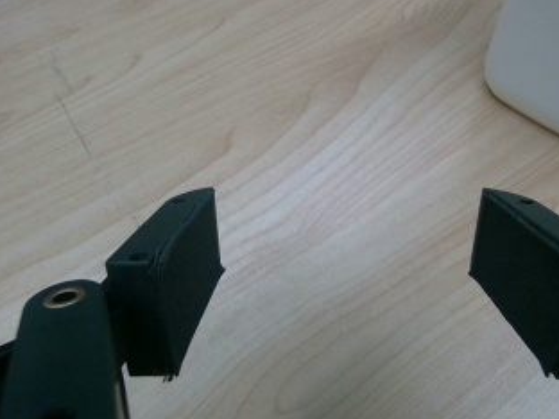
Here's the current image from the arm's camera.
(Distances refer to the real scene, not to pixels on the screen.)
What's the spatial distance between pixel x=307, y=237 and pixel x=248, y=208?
~32 millimeters.
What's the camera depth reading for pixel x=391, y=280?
~159 millimeters.
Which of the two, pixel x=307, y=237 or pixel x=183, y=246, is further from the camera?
Pixel x=307, y=237.
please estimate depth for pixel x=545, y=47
~168 millimeters.
